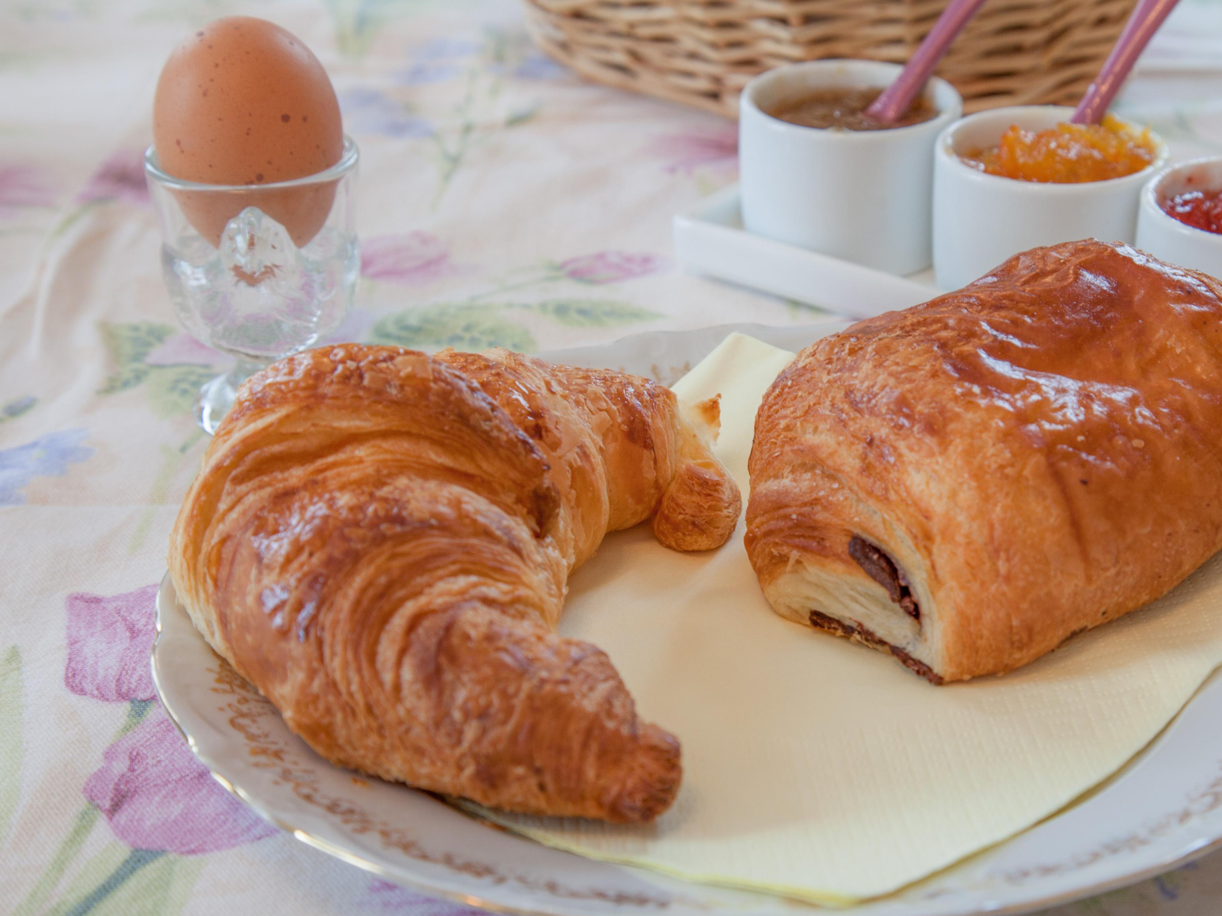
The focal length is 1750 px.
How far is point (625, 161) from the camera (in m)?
0.554
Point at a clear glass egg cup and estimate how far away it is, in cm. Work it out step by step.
Location: (256, 265)
Endpoints: (197, 417), (348, 136)
Span in pixels = √((348 - 197)² + (417 - 136)²) = 319 px
Physical span ≈ 7.6 cm
Depth = focal length × physical span / span in pixels = 1750 × 7.6 / 319 = 41.7 cm
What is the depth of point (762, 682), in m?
0.317
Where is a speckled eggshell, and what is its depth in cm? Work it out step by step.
Location: (247, 124)
Endpoints: (211, 23), (298, 244)
Span in pixels = √((298 - 211)² + (244 - 23)²) = 238 px
Physical span ≈ 5.4 cm
Depth = focal length × physical span / span in pixels = 1750 × 5.4 / 238 = 39.7 cm
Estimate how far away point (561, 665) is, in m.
0.286
